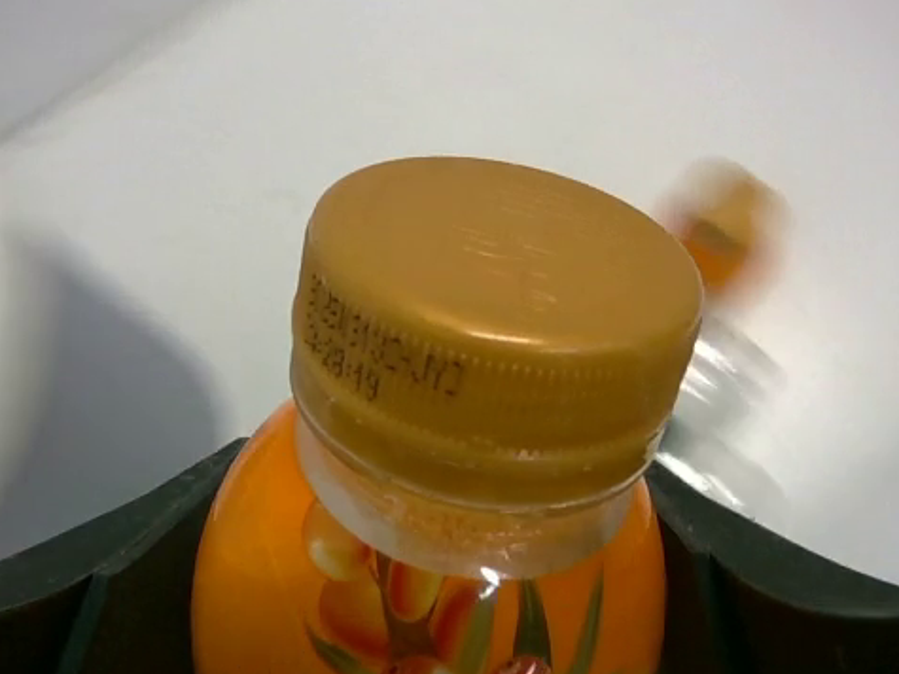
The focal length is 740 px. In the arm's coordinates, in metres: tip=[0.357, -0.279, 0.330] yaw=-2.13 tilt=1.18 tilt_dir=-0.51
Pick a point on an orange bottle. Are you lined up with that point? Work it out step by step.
Orange bottle: pixel (443, 637)
Where the gripper would land if lowered straight down: (428, 453)
Error right in the picture ≈ 0.011 m
Error up in the picture ≈ -0.033 m
Picture right, in the arm's axes = (cos(yaw), sin(yaw)) = (cos(-2.13), sin(-2.13)) = (-0.531, -0.848)
Picture up, in the arm's axes = (-sin(yaw), cos(yaw)) = (0.848, -0.531)
Move = error right × picture right + error up × picture up = 0.011 × (-0.531, -0.848) + (-0.033) × (0.848, -0.531) = (-0.034, 0.008) m
New position = tip + move = (0.357, -0.279) + (-0.034, 0.008) = (0.323, -0.271) m
Distance to move = √((-0.034)² + 0.008²) = 0.035 m
Lined up (within 0.02 m)? 0.035 ≥ 0.02, so no
